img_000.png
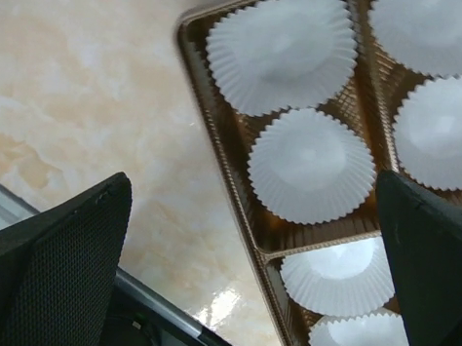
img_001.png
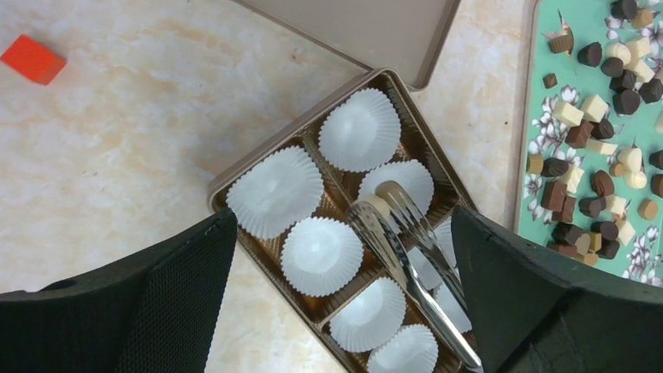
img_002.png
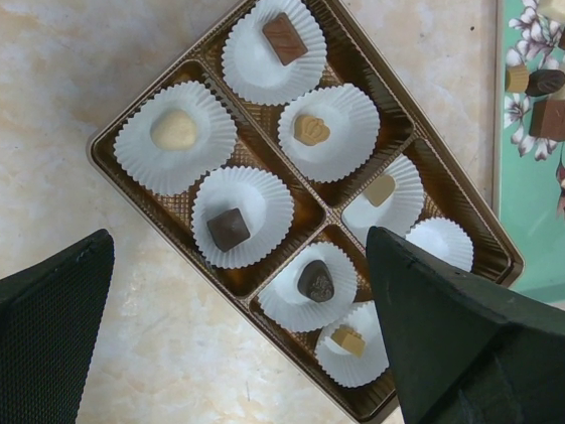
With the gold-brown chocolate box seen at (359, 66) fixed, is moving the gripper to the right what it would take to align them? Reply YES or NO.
YES

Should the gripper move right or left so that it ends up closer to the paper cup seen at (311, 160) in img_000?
right

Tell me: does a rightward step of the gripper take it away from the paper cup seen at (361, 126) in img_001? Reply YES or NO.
NO

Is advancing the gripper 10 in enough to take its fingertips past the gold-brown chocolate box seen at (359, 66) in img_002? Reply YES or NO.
YES

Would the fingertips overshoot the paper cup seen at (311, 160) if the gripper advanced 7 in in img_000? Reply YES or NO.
YES

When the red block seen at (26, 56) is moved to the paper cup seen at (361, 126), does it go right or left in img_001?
right

